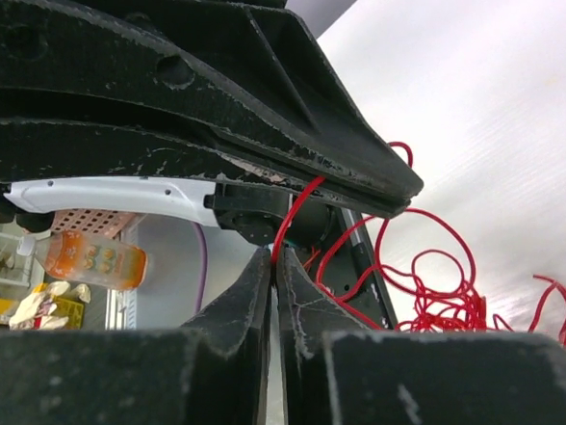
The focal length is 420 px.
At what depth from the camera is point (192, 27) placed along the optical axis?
122 mm

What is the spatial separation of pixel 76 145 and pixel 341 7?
584 mm

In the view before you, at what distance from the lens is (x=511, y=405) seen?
0.031 m

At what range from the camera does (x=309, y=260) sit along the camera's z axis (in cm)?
45.7

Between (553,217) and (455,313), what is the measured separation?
4.07 inches

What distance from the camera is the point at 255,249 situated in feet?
1.811

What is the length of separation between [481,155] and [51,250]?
0.629 metres

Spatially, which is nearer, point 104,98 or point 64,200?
point 104,98

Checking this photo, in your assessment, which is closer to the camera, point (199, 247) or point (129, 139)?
point (129, 139)

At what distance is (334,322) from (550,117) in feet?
1.126

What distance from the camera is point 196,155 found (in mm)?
119

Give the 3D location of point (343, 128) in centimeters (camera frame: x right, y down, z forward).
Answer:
(1.9, -2.7, 13.2)

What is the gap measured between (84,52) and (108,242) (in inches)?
26.35

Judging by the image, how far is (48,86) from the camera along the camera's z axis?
3.67 inches

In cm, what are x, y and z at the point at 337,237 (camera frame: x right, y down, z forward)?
(5.8, 2.7, 44.8)

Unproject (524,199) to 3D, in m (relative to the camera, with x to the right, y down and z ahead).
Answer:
(0.192, -0.010, 0.333)

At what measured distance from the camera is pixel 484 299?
1.086 feet

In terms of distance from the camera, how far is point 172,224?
73.7 cm

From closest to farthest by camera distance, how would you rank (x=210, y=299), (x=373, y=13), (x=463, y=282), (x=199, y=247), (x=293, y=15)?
(x=293, y=15) → (x=463, y=282) → (x=373, y=13) → (x=210, y=299) → (x=199, y=247)

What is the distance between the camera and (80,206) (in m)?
0.407

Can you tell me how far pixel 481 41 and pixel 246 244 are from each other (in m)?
0.361

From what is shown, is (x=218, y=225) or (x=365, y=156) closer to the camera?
(x=365, y=156)

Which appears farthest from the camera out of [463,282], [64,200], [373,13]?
[373,13]
